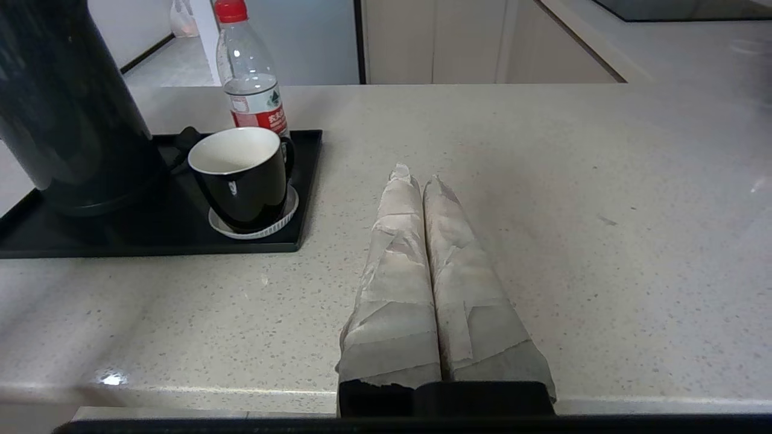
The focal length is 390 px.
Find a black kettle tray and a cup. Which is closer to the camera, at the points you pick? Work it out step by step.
Black kettle tray: pixel (159, 228), depth ~ 43.8 cm
Cup: pixel (256, 173), depth ~ 38.1 cm
Compare the depths: 38.1 < 43.8
Answer: cup
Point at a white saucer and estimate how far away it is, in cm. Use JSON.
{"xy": [218, 225], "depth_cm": 43.4}
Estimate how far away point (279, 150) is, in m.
0.40
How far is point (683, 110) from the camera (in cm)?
64.2
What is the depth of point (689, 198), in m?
0.48
